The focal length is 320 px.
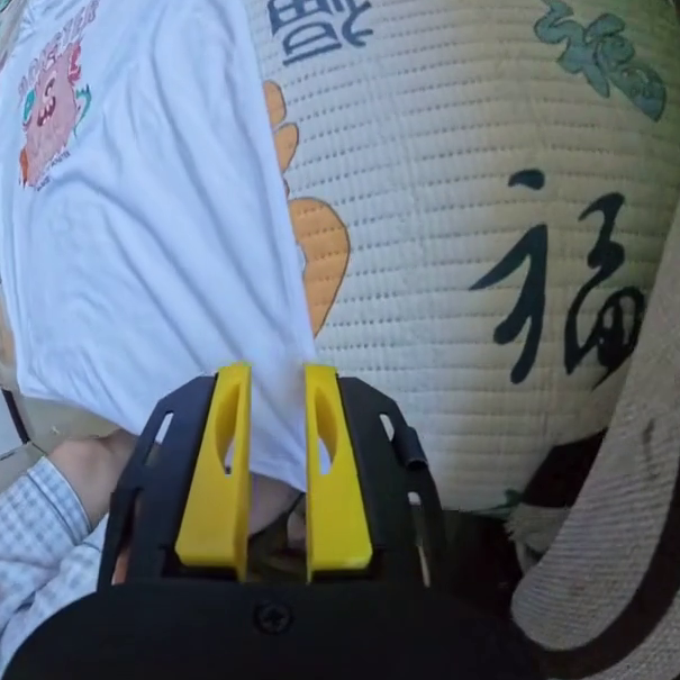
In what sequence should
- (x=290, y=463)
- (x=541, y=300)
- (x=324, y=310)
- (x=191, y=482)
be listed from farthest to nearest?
(x=290, y=463)
(x=324, y=310)
(x=541, y=300)
(x=191, y=482)

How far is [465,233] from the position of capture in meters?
0.143

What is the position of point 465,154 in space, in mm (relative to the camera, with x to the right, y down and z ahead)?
(62, -88, 133)

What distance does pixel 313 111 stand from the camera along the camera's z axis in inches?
5.84

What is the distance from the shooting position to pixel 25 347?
1.154 feet

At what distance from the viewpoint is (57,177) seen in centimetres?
21.8

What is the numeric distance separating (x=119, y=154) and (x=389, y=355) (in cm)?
25.2

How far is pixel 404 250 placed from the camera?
15.3 cm

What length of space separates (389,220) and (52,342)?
1.384 feet

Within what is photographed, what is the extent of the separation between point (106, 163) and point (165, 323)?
0.496 ft

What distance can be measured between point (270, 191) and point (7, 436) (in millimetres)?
3516

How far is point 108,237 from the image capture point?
213 mm

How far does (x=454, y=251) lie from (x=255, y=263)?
110 millimetres

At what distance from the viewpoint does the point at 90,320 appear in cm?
24.9

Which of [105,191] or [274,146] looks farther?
[105,191]

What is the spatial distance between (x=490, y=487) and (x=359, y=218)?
0.569 feet

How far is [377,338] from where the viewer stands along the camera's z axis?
0.169 metres

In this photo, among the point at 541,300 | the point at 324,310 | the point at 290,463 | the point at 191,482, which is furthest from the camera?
the point at 290,463

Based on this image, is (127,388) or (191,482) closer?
(191,482)

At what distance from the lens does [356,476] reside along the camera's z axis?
75mm

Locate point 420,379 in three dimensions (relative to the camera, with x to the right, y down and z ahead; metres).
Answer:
(0.043, 0.020, 0.166)

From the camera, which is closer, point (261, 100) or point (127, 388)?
point (261, 100)

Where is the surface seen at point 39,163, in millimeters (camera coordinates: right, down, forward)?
(-331, -223, 227)
